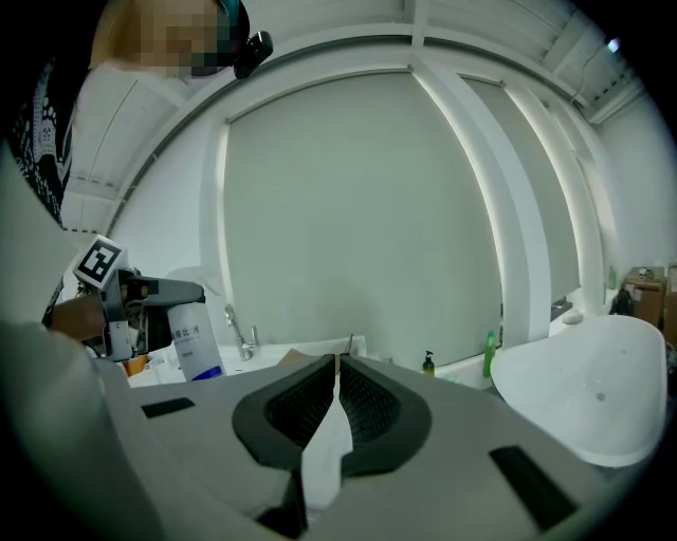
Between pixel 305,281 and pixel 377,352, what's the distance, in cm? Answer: About 51.8 centimetres apart.
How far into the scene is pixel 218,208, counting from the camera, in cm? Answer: I'd say 85.3 centimetres.
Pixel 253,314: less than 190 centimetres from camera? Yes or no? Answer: Yes
